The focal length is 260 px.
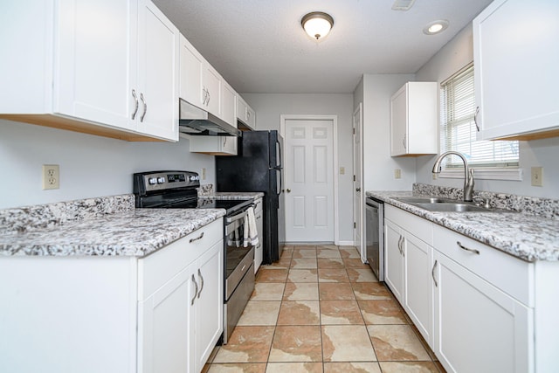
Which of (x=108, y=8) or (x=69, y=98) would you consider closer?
(x=69, y=98)

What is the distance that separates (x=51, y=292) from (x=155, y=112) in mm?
1003

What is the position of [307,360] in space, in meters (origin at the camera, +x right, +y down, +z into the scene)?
(0.17, 1.06, 1.58)

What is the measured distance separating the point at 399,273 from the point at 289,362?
111 centimetres

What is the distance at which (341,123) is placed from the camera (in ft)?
13.3

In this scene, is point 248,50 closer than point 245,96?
Yes

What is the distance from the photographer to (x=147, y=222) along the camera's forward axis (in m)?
1.25

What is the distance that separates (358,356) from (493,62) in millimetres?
1867

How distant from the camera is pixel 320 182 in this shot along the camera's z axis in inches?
163

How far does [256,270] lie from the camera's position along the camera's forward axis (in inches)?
110

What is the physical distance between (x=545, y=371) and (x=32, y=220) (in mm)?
1967

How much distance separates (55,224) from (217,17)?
1.85m

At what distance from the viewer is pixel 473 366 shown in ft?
3.66

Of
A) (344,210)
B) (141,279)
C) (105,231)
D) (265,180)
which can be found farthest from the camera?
(344,210)

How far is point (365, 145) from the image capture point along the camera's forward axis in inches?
130

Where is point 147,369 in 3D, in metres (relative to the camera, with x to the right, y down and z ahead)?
(-0.45, 0.63, 0.89)

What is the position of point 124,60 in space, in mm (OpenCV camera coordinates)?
(-735, -597, 1229)

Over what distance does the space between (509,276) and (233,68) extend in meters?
3.11

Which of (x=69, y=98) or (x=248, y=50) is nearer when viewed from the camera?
(x=69, y=98)

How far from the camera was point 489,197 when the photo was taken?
1892mm

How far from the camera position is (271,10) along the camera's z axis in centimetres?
198

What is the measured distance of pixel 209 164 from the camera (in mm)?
3197

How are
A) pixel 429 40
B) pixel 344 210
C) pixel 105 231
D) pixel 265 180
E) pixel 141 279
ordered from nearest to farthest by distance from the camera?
1. pixel 141 279
2. pixel 105 231
3. pixel 429 40
4. pixel 265 180
5. pixel 344 210
